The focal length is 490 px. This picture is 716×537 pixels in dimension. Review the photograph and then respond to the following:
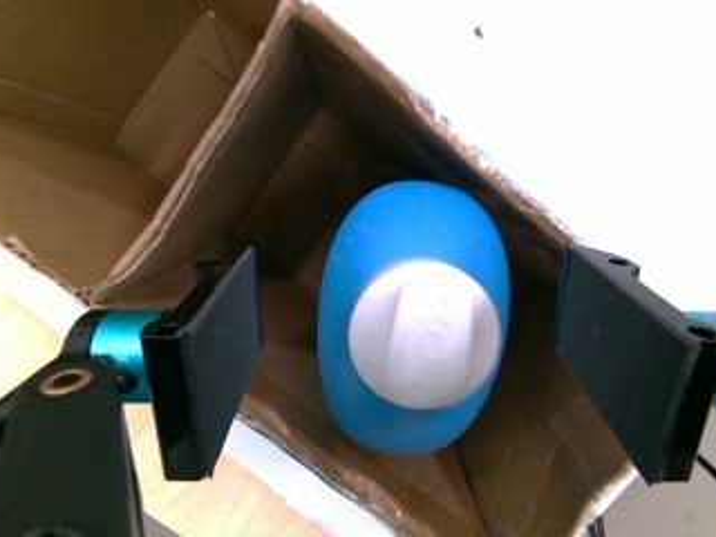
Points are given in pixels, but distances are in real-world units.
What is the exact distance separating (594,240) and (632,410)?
23.5 centimetres

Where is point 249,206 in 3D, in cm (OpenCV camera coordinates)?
(-6.0, -3.4, 27.0)

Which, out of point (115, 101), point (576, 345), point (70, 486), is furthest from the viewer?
point (115, 101)

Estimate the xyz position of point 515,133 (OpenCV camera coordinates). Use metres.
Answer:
(0.093, -0.079, 0.282)

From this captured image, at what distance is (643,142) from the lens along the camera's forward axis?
28.1 centimetres

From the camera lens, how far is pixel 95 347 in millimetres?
79

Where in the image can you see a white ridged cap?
[426,332]

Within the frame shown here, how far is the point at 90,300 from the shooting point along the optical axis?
0.130m

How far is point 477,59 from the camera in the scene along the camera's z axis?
10.88 inches

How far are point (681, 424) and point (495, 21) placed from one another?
0.862 feet

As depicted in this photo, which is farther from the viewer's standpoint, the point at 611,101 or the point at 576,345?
the point at 611,101

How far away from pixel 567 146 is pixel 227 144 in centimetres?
21.9

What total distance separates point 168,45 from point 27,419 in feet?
0.868

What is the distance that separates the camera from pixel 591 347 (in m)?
0.092

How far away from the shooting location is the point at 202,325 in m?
0.077

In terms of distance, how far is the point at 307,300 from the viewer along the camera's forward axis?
0.932ft

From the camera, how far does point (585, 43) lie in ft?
0.897

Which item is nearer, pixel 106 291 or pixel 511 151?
pixel 106 291
